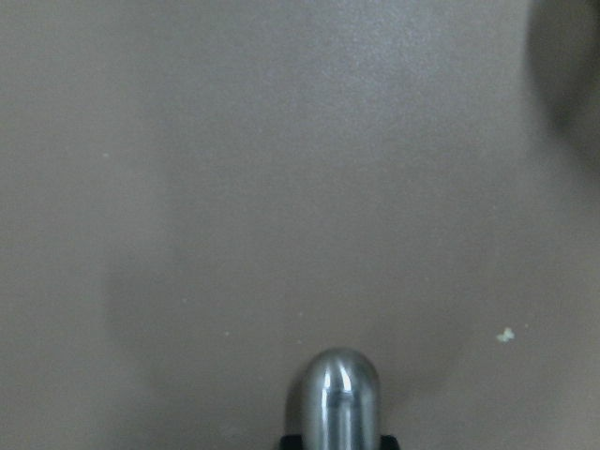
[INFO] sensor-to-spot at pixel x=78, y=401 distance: 0.158 metres
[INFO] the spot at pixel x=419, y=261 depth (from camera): 0.158 metres
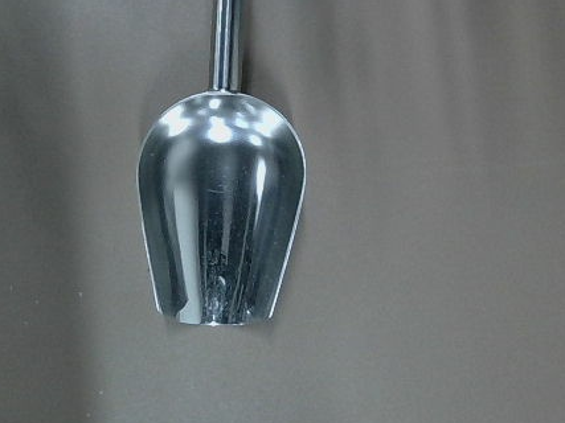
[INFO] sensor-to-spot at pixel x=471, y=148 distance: 0.408 metres
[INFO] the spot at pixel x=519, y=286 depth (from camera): 0.417 metres
